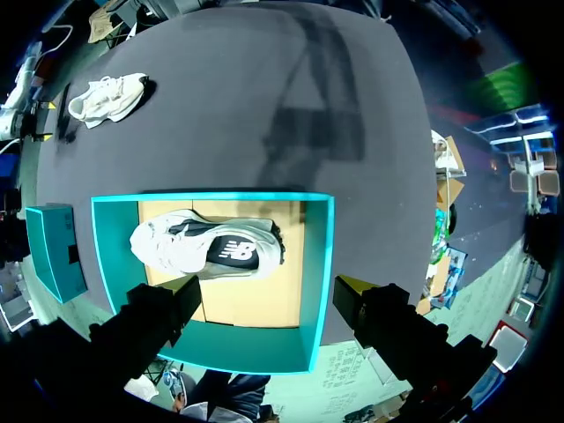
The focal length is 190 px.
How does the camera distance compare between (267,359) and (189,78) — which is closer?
(267,359)

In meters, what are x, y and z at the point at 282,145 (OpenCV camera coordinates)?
(0.013, -0.120, 0.331)

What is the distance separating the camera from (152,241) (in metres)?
0.26

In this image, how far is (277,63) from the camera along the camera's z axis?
31.3cm

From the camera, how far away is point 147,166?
1.078 feet

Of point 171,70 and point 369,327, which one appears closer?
point 369,327

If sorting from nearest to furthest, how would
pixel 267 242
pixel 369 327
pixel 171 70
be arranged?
pixel 369 327, pixel 267 242, pixel 171 70

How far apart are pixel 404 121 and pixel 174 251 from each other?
0.54 m

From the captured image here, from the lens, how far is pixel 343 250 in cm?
35.1

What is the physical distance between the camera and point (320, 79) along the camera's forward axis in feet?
1.05

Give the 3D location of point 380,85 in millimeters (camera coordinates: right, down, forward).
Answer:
(252, -303, 320)

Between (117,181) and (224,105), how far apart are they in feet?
1.03

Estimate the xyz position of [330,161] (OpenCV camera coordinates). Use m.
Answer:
(0.104, -0.093, 0.336)

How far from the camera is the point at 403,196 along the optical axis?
1.133ft

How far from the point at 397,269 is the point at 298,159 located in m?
0.34

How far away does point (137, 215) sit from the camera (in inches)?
12.86

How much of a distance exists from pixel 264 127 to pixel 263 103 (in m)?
0.05

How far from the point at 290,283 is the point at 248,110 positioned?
1.148 feet

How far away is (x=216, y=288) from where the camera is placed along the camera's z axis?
0.35 meters

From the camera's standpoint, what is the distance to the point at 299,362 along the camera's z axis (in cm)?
25.4

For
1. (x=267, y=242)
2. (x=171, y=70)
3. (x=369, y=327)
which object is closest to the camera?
(x=369, y=327)

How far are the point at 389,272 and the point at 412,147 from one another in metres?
0.30
